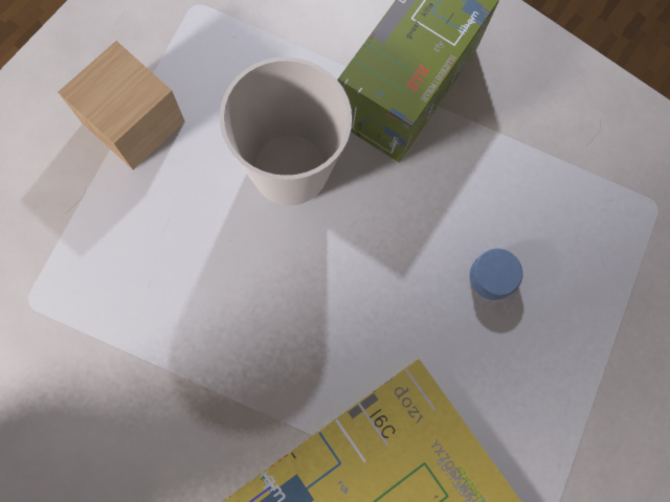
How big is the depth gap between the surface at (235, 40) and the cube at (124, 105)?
8.0 cm.
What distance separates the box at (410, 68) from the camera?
52.6 cm.
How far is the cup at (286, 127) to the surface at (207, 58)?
9.8 cm.
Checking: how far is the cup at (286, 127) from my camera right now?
57.6 cm.
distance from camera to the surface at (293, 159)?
58.4 cm.
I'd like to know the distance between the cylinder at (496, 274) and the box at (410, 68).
17.2 cm.
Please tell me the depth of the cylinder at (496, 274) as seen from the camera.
55.2 cm.
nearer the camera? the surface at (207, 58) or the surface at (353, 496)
The surface at (353, 496).
